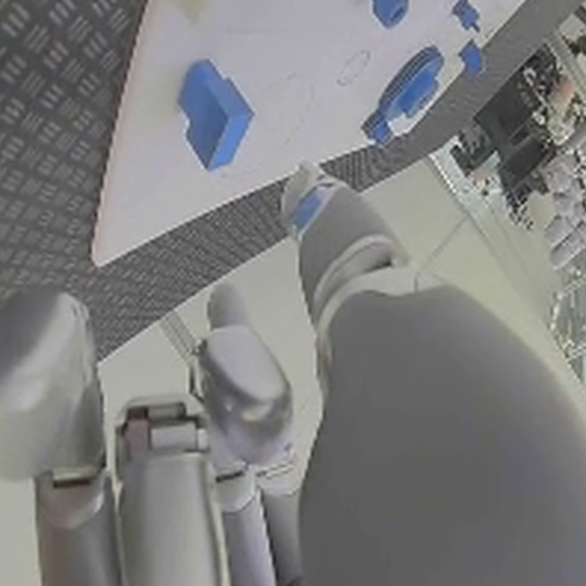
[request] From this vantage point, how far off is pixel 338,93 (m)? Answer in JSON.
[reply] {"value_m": 0.240}
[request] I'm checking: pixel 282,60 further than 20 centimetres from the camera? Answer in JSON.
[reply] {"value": false}
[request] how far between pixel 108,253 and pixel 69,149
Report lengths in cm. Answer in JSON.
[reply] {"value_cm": 6.6}
